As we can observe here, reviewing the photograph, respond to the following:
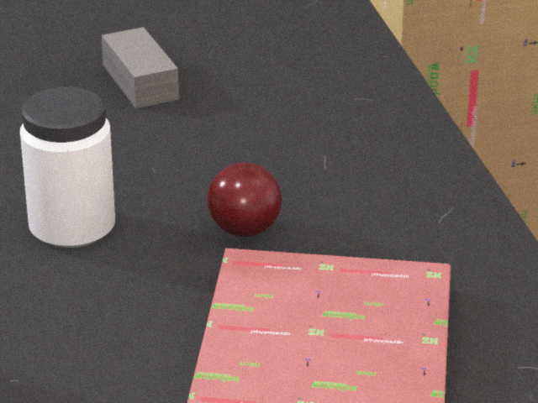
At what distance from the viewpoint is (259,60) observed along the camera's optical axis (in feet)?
4.930

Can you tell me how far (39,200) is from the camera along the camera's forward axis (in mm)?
1223

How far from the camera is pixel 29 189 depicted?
1227mm

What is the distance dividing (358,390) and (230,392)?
8.3cm

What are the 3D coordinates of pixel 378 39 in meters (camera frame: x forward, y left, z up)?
(1.537, -0.103, 0.152)

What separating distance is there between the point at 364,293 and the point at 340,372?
0.091m

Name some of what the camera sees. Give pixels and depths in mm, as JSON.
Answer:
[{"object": "ball", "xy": [245, 199], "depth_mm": 1223}, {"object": "jar", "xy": [67, 166], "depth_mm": 1200}]

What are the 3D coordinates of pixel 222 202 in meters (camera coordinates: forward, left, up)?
(1.228, 0.035, -0.001)

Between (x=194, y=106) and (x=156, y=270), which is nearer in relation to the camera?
(x=156, y=270)

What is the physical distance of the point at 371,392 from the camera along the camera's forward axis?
3.503ft

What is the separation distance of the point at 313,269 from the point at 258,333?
0.085 metres

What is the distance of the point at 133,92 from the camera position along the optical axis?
1.423m

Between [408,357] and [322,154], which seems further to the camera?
[322,154]

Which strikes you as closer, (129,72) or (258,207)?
(258,207)

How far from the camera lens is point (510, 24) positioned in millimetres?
2227

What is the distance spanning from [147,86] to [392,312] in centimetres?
38.2

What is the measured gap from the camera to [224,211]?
122.9 centimetres

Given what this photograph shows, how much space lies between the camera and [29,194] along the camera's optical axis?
48.50 inches
